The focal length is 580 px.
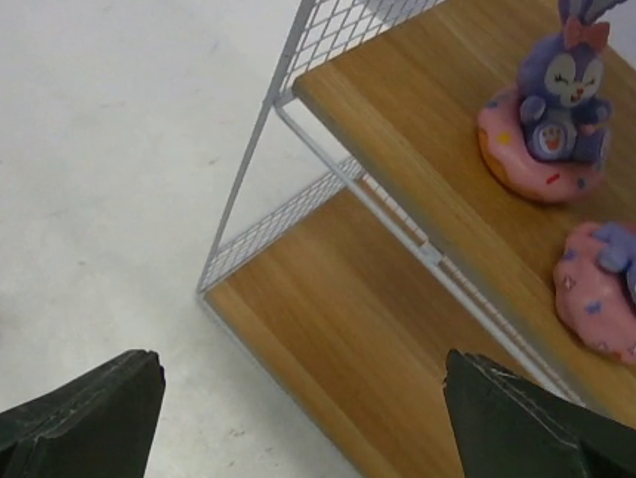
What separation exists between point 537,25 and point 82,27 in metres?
0.407

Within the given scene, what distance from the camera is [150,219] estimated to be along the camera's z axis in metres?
0.475

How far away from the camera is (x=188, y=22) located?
58.0 centimetres

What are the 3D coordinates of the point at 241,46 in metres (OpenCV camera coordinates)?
(-0.076, -0.191, 0.587)

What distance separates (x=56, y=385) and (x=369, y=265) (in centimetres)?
26.4

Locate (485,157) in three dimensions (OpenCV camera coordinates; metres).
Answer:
(0.074, -0.036, 0.262)

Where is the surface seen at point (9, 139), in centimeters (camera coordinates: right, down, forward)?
(-25.1, -8.1, 46.9)

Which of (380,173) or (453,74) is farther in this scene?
(453,74)

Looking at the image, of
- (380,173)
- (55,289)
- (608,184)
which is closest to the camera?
(380,173)

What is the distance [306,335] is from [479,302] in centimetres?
23.1

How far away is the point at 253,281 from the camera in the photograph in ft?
1.520

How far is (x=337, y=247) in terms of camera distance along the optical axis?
1.654 feet

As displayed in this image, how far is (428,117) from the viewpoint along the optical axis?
271 mm

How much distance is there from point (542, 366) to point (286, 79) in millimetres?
163

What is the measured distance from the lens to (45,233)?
1.454ft

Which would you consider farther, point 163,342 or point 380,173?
point 163,342

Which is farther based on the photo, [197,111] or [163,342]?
[197,111]

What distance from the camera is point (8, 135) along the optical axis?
0.470 meters

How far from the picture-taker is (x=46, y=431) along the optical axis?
0.088m

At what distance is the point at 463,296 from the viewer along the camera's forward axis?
0.244 meters

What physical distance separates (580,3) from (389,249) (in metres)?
0.301

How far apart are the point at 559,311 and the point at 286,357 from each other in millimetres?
251

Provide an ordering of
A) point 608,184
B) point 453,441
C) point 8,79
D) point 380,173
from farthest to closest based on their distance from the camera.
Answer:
point 8,79
point 453,441
point 608,184
point 380,173
